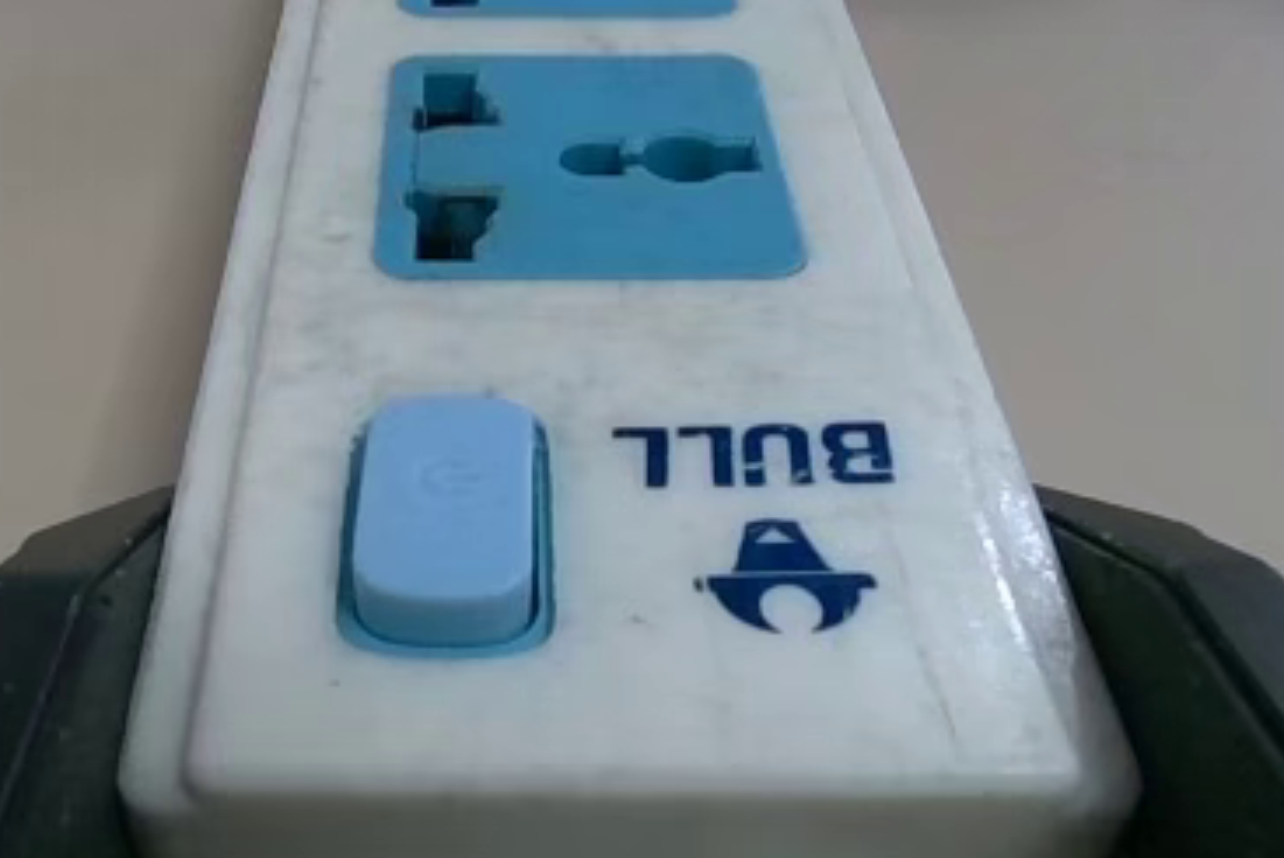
**Question:** What width must the gripper clear to close on the blue switch (centimeters)? Leave out the unit.
**Answer:** 1.1

**Question:** What is the distance between the camera and the blue switch (centimeters)? Leave out the unit.
**Answer:** 8.2

